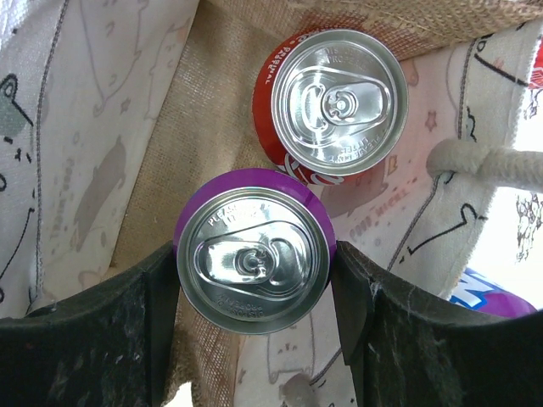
Query: closest to cam between the spot at pixel <18, 46> and the spot at pixel <364, 120>?
Result: the spot at pixel <18, 46>
Query: If I'm looking through this camera, how far away is the spot at pixel <223, 122>? Answer in mm.
Result: 231 mm
Query: Verify: the red can at pixel <339, 102> has smaller depth from the camera than the spot at pixel <142, 63>.
Result: yep
Query: Looking at this photo, what's the depth of the purple can at pixel <252, 259>? Answer in mm.
Result: 114 mm
Query: Depth to the spot at pixel <380, 212>, please. Answer in mm.
Result: 143 mm
Query: Is it the case that the spot at pixel <144, 165> lies farther from the camera than the spot at pixel <138, 104>?
Result: yep
